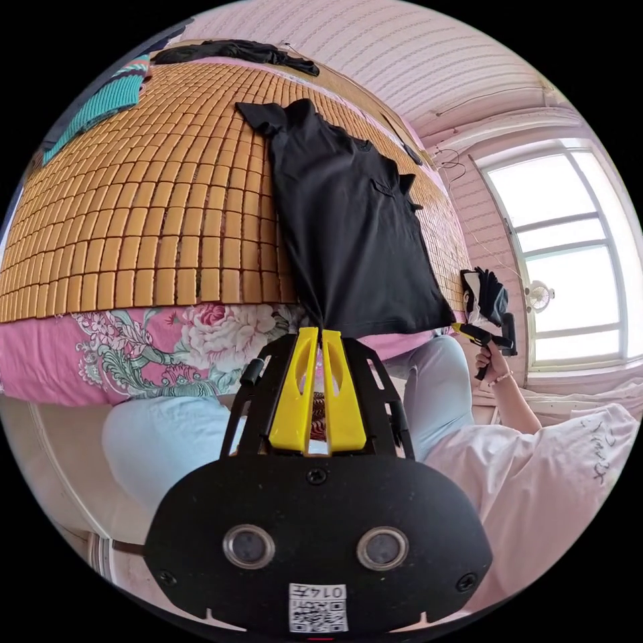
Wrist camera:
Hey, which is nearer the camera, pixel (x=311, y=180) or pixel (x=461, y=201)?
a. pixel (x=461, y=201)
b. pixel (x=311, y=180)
b
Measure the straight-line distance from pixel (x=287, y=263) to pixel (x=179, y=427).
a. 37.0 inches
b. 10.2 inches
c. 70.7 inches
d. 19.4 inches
b
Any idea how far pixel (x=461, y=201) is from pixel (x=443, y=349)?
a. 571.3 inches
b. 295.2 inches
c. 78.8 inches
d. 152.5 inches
c
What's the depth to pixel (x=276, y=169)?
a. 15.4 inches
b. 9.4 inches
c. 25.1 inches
b
